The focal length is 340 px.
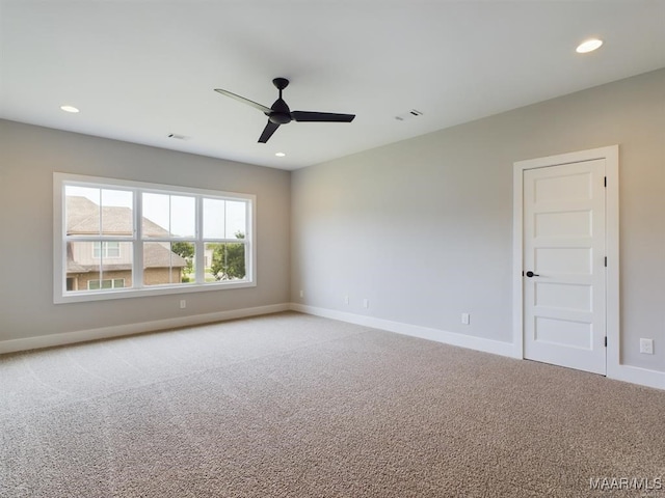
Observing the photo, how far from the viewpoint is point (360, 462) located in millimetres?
1905

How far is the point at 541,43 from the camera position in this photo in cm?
251

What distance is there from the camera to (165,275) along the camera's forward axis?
17.2 feet

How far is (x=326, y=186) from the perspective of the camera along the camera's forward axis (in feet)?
19.5

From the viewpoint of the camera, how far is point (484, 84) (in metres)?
3.15

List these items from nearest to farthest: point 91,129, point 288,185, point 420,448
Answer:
point 420,448 → point 91,129 → point 288,185

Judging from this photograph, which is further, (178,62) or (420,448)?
(178,62)

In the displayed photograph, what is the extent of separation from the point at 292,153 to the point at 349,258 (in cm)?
194

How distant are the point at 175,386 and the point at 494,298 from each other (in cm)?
345

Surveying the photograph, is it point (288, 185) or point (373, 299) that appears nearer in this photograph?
point (373, 299)

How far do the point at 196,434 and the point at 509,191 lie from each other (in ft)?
12.3

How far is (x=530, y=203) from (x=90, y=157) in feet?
17.9

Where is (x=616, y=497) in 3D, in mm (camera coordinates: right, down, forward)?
(1384, 1212, 1646)

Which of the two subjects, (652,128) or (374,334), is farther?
(374,334)

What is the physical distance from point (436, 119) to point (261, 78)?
2.15 m

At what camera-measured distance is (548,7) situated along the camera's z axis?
2.15 m

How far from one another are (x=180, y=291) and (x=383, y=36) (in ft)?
14.8

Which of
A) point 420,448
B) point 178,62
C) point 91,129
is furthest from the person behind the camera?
point 91,129

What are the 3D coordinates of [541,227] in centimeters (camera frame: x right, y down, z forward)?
(220, -22, 355)

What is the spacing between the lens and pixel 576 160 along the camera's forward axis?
331cm

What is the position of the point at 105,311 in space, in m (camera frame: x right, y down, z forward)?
(-3.10, 0.86, 4.61)

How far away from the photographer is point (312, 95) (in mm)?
3344

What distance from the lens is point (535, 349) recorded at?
11.8ft
